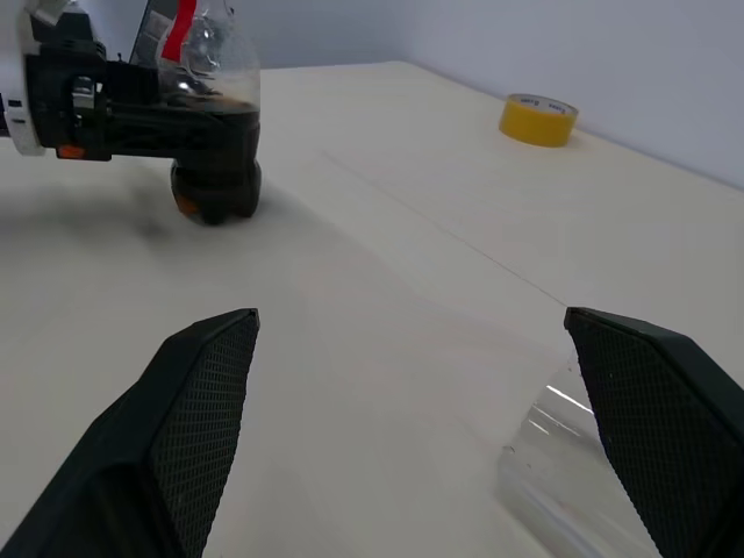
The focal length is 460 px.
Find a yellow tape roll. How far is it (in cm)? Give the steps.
Location: (538, 121)
Opposite edges: (503, 110), (570, 130)
Apparent size = √((570 − 503)² + (130 − 110)²) = 70 px
True size ≈ 8.2 cm
Depth = focal length × true size / apparent size = 460 × 8.2 / 70 = 53.9 cm
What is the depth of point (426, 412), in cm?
21.5
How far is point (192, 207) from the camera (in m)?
0.31
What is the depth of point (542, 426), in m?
0.21
